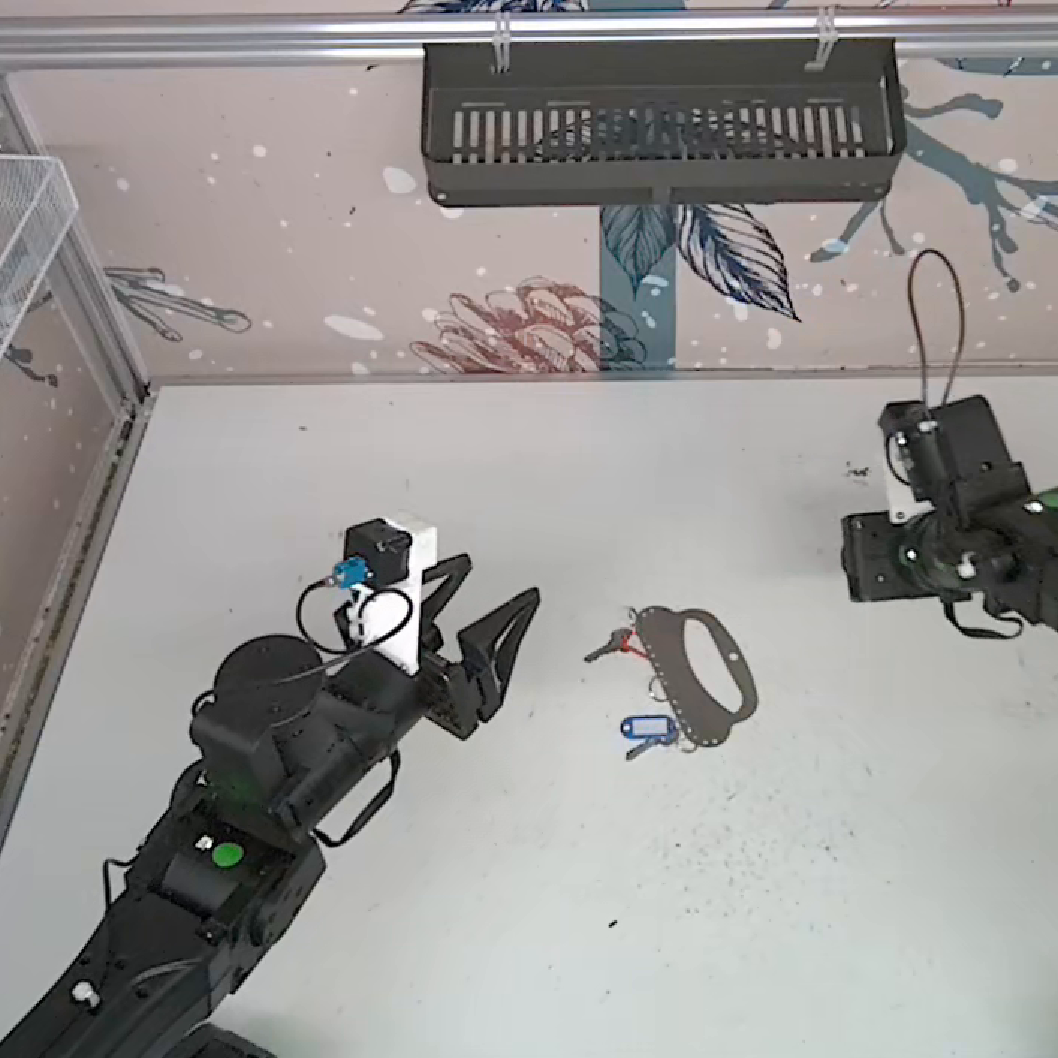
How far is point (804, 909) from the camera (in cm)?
85.9
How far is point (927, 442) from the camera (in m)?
0.717
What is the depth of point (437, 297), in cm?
122.5
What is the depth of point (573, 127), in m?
1.098
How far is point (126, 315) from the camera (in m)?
1.237
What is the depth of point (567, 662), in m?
1.014
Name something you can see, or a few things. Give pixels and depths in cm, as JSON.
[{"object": "black hanging wire basket", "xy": [587, 123], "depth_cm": 110.7}]
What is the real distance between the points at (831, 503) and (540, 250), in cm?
41.1
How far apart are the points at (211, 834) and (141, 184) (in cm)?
76.4
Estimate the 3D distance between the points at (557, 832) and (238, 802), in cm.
37.2
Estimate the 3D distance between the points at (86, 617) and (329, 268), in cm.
43.7
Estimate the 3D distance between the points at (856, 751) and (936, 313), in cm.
53.9
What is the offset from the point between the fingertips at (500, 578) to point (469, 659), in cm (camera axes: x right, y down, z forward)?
-1.3, 4.2, -7.2
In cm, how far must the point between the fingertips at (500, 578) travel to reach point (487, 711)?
9.6
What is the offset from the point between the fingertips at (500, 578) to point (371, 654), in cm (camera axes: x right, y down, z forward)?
-7.2, 3.9, -7.4
